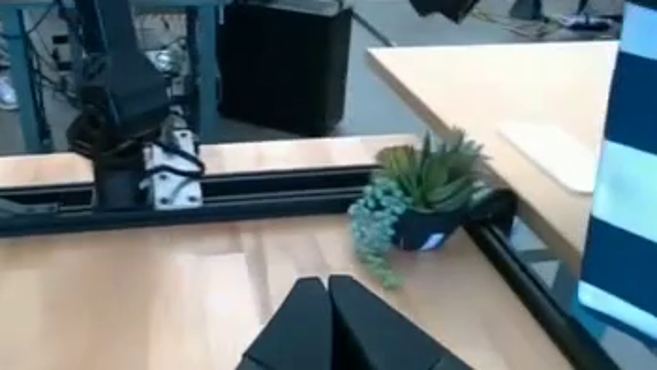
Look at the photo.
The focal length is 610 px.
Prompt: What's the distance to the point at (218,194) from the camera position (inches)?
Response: 27.1 inches

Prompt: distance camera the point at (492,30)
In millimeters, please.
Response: 4128 millimeters

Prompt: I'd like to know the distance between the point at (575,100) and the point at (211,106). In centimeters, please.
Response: 141.0 centimeters

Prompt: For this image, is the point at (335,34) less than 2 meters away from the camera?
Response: No

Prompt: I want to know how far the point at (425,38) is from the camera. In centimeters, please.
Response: 392.5 centimeters

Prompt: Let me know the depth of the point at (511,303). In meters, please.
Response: 0.567 meters

